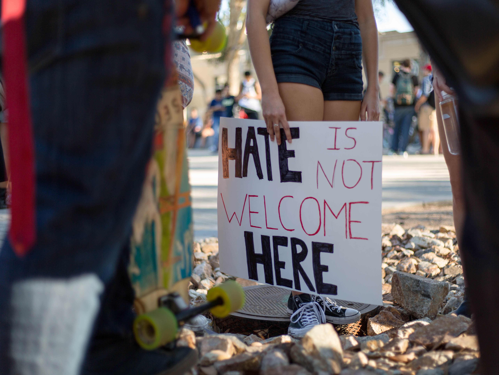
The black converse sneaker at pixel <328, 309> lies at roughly 2.44 metres from the camera.
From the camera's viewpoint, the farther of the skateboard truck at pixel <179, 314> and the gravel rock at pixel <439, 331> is the gravel rock.
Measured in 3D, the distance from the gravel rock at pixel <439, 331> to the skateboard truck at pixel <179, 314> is 0.76 metres.
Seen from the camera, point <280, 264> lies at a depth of 2.42 metres.
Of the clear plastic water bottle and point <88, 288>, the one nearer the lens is point <88, 288>.
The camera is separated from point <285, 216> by 2.42 metres.
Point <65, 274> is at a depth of 1.41 metres.
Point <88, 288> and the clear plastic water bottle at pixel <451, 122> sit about 1.29 metres from each other.
